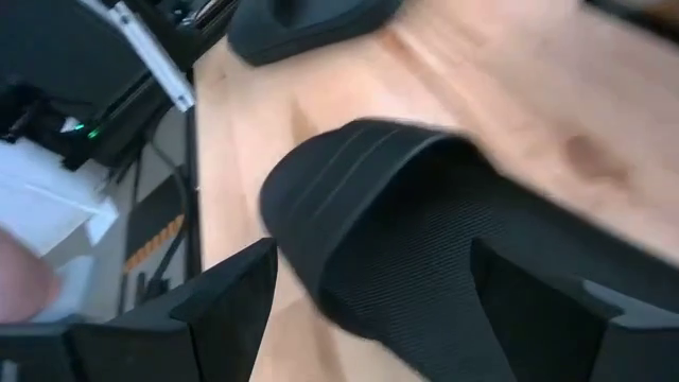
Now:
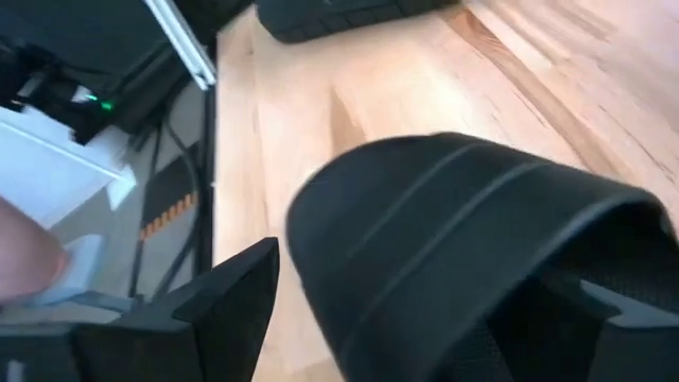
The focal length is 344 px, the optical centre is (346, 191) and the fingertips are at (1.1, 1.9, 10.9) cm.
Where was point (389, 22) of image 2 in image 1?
[334, 44]
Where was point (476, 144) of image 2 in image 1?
[373, 124]
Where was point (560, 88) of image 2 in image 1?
[457, 84]
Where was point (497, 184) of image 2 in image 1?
[378, 143]
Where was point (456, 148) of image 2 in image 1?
[360, 128]
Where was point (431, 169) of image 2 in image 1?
[345, 143]
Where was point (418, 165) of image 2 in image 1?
[340, 142]
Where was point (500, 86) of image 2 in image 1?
[414, 86]
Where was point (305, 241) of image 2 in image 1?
[271, 210]
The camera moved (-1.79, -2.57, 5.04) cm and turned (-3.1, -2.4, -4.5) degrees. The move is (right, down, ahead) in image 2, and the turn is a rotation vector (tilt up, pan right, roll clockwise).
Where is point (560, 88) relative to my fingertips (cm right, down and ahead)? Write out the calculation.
In image 1: (457, 84)
Lens distortion: small
Without the rotation = (457, 84) rotated by (3.1, 2.4, 4.5) degrees = (484, 71)
Disparity in x = 484 − 560 = -76 px
Pixels from centre = 484 − 346 = 138 px
Depth = (focal length × move right − pixels from centre × move ahead) / disparity = (344 × (-1.79) − 138 × 5.04) / (-76) = (-615.76 − 695.52) / (-76) = -1311.28 / (-76) = 17.3 cm
Right of the camera ≈ 11.0 cm
Down from the camera ≈ -5.2 cm
Offset = (right, down, depth) − fingertips = (11.0, -5.2, 17.3) − (1.1, 1.9, 10.9) = (9.9, -7.1, 6.4) cm
If I closed now, would that point be between the fingertips? no
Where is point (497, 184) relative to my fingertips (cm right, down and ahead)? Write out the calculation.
In image 1: (378, 143)
Lens distortion: small
Without the rotation = (378, 143) rotated by (3.1, 2.4, 4.5) degrees = (397, 127)
Disparity in x = 397 − 497 = -100 px
Pixels from centre = 397 − 346 = 51 px
Depth = (focal length × move right − pixels from centre × move ahead) / disparity = (344 × (-1.79) − 51 × 5.04) / (-100) = (-615.76 − 257.04) / (-100) = -872.8 / (-100) = 8.7 cm
Right of the camera = (x − centre x) × depth / focal length = (497 − 346) × 8.7 / 344 = 3.8 cm
Down from the camera = (y − centre y) × depth / focal length = (184 − 191) × 8.7 / 344 = -0.2 cm
Offset = (right, down, depth) − fingertips = (3.8, -0.2, 8.7) − (1.1, 1.9, 10.9) = (2.7, -2.1, -2.2) cm
If I closed now, would that point be between the fingertips? no
